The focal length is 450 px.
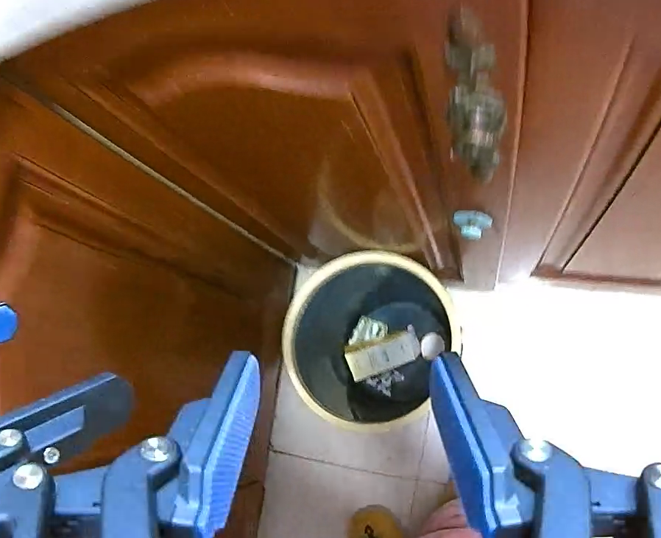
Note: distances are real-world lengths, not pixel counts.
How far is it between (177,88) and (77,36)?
0.265 ft

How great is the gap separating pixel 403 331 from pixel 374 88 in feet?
1.94

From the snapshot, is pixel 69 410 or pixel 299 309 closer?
pixel 69 410

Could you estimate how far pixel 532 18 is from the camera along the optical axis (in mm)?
156

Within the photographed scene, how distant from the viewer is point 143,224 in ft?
1.49

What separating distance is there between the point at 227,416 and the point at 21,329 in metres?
0.32

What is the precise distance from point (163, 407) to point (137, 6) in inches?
18.33

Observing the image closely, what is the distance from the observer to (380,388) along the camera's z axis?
77.6 centimetres

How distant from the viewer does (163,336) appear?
1.671 feet

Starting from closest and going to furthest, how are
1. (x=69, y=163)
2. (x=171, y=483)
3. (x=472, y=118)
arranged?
(x=171, y=483)
(x=472, y=118)
(x=69, y=163)

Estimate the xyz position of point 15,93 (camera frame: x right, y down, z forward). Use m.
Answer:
(-0.243, -0.129, 0.264)

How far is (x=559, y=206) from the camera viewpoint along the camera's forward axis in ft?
1.22

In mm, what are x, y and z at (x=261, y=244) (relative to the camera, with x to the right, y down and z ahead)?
(-108, -38, 706)

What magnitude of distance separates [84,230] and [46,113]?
118 mm

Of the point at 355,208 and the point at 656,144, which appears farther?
the point at 355,208

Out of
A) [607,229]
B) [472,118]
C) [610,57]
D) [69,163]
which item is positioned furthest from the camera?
[607,229]

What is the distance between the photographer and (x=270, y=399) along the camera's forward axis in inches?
31.43

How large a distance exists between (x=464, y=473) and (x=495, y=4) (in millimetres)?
166

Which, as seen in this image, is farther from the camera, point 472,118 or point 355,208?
point 355,208

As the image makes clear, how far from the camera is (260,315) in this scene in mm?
739

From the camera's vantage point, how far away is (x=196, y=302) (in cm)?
56.8

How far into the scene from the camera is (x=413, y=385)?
75.8 centimetres

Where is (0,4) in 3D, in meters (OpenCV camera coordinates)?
(-0.185, -0.142, 0.167)
